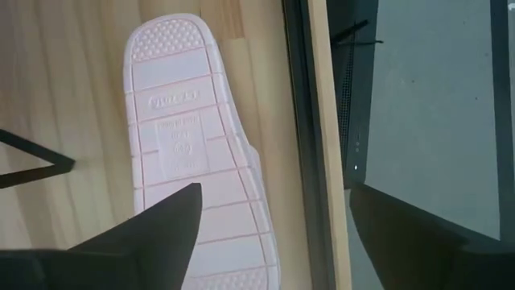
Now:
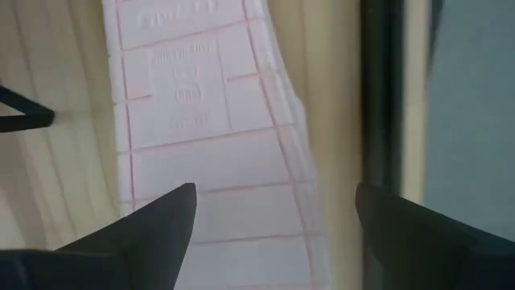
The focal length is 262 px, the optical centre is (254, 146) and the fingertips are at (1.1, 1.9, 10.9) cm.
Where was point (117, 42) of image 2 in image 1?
[134, 116]
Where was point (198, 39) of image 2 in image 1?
[187, 115]
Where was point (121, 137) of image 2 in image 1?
[137, 178]
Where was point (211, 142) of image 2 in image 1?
[196, 179]
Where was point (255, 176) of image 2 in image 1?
[225, 199]
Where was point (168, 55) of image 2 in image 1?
[168, 124]
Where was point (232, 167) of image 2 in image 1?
[211, 194]
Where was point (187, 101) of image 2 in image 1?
[181, 153]
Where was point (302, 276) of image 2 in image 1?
[258, 261]
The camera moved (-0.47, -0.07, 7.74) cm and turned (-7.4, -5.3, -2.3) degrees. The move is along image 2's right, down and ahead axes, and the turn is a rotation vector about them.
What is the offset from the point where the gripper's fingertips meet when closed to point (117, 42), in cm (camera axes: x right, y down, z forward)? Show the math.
In image 1: (134, 116)
Lens distortion: small
Without the rotation = (134, 116) rotated by (7.4, 5.3, 2.3) degrees = (162, 78)
Shift in x = 162 - 117 = 45 px
Pixels from centre = 162 - 254 = -92 px
Depth = (focal length * move right - pixels from centre * move ahead) / shift = (262 * (-0.47) - (-92) * 7.74) / 45 = (-123.14 - (-712.08)) / 45 = 588.94 / 45 = 13.1 cm
Right of the camera ~ -7.0 cm
Down from the camera ~ -5.3 cm
From the fingertips = (right, down, depth) - fingertips = (-7.0, -5.3, 13.1) - (1.1, 1.9, 10.9) = (-8.1, -7.2, 2.2) cm
Would the fingertips close on that exact spot? no
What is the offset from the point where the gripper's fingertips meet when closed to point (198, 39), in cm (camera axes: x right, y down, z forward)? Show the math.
In image 1: (187, 115)
Lens distortion: small
Without the rotation = (187, 115) rotated by (7.4, 5.3, 2.3) degrees = (213, 79)
Shift in y = 79 - 39 = 40 px
Pixels from centre = 79 - 146 = -67 px
Depth = (focal length * move down - pixels from centre * move ahead) / shift = (262 * (-0.07) - (-67) * 7.74) / 40 = (-18.34 - (-518.58)) / 40 = 500.24 / 40 = 12.5 cm
Right of the camera = (x - centre x) * depth / focal length = (198 - 254) * 12.5 / 262 = -2.7 cm
Down from the camera = (y - centre y) * depth / focal length = (39 - 146) * 12.5 / 262 = -5.1 cm
From the fingertips = (right, down, depth) - fingertips = (-2.7, -5.1, 12.5) - (1.1, 1.9, 10.9) = (-3.8, -7.0, 1.6) cm
Would the fingertips close on that exact spot? no
